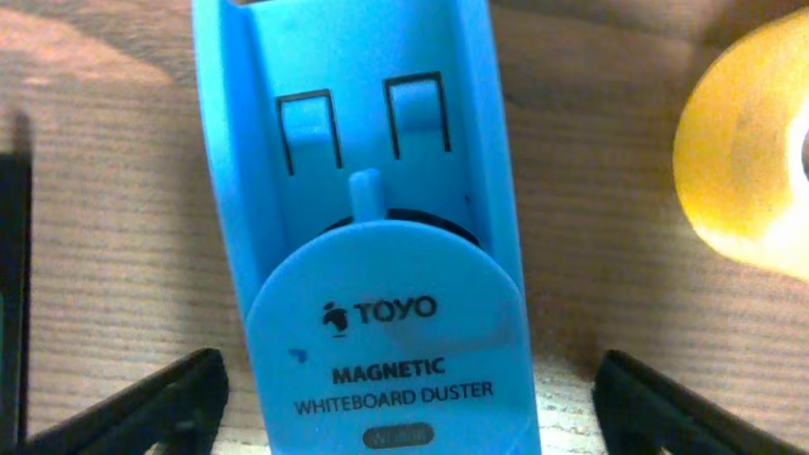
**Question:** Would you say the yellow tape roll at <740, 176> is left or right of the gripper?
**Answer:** From what I can see, right.

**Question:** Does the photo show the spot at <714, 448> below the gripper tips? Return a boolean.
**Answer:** True.

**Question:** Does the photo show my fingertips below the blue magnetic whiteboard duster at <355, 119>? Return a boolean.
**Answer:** True.

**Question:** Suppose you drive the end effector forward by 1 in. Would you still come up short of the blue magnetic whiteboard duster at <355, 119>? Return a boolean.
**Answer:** False

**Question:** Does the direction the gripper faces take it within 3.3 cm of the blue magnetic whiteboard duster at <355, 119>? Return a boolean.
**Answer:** False

